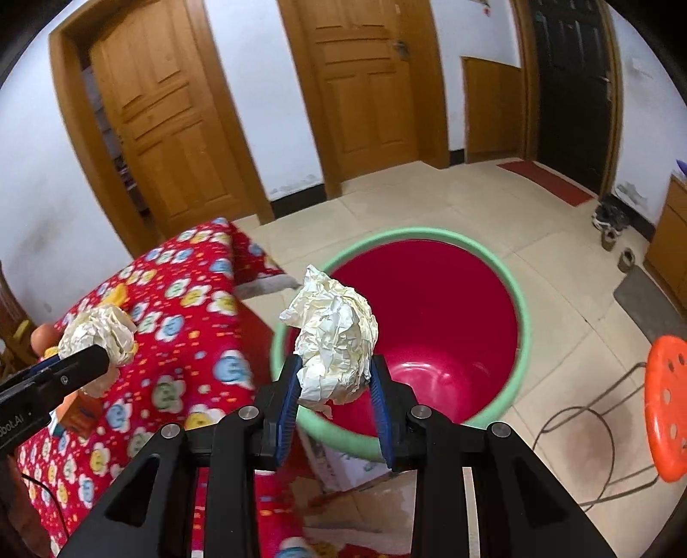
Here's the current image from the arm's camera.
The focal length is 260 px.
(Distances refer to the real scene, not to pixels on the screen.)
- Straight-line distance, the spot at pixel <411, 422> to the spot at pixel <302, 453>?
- 0.39 m
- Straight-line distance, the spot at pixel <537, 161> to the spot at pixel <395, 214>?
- 1.80 m
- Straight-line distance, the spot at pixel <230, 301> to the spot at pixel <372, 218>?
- 1.22 m
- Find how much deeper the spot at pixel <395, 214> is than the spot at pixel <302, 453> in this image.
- 0.97 m
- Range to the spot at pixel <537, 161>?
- 1.71 m
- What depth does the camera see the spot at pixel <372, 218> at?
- 1.37 m
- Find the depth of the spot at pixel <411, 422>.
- 0.07 m
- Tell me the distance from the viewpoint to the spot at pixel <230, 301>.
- 0.27 m
